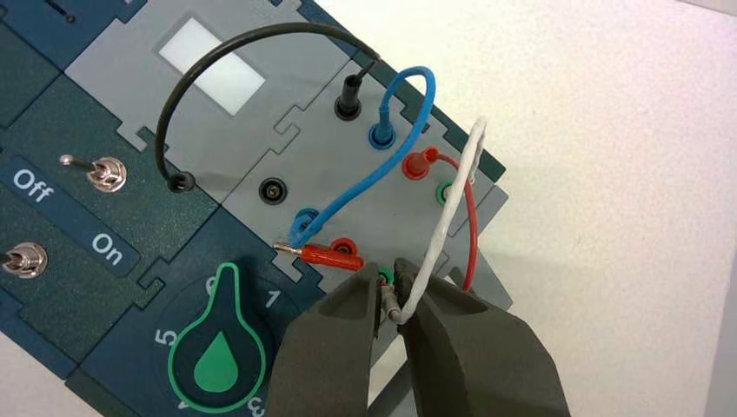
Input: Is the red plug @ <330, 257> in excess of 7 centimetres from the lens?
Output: yes
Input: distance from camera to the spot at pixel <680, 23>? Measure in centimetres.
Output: 30.1 centimetres
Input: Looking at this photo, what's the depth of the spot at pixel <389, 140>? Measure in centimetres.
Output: 18.7 centimetres
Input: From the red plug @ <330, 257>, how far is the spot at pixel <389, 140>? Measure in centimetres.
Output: 6.6 centimetres
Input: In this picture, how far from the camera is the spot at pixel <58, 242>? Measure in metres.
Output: 0.174 metres
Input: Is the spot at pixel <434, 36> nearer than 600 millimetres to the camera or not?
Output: yes
